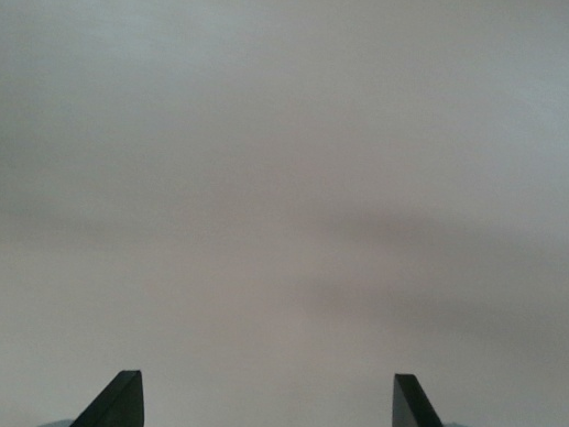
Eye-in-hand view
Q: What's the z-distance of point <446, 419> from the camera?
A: around 53.7 cm
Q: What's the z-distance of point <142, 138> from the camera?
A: around 46.8 cm
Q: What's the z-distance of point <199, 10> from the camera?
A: around 43.9 cm
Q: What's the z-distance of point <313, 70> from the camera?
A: around 44.8 cm
